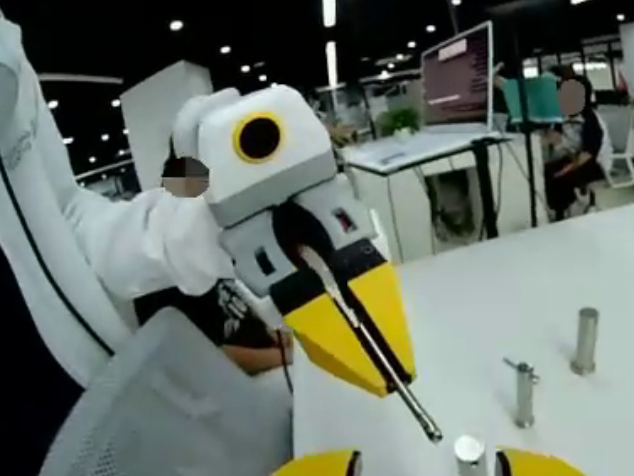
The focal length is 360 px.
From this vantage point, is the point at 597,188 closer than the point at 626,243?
No

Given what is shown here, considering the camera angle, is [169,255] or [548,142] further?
[548,142]

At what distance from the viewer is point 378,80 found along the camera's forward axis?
5058 mm

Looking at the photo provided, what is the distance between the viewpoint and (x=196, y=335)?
1.073 ft

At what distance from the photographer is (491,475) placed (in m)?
0.20

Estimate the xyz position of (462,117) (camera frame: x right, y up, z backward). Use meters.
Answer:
(0.305, 0.279, -0.721)

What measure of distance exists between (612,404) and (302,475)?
0.927ft

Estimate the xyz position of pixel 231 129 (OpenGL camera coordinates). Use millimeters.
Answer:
(-46, 56, -176)

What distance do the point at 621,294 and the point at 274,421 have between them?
0.44 meters

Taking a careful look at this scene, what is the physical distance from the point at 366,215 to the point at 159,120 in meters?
4.68

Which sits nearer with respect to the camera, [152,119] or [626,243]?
[626,243]

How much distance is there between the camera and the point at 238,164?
18.5 centimetres

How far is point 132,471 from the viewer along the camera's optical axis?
0.18 m

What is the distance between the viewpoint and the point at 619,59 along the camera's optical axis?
341.7 centimetres

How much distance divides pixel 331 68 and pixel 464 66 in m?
4.87

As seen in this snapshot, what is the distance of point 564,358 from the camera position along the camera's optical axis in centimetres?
27.2

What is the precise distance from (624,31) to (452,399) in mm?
6168

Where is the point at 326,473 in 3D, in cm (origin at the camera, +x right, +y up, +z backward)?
(-0.1, -6.2, -8.2)

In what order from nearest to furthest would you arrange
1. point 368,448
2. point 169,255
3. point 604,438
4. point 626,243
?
point 604,438
point 368,448
point 169,255
point 626,243

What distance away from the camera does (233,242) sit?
194mm

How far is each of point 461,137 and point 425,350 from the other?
1.609ft

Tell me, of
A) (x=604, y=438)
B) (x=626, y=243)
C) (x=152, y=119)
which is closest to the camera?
(x=604, y=438)

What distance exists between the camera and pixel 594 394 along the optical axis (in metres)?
0.22
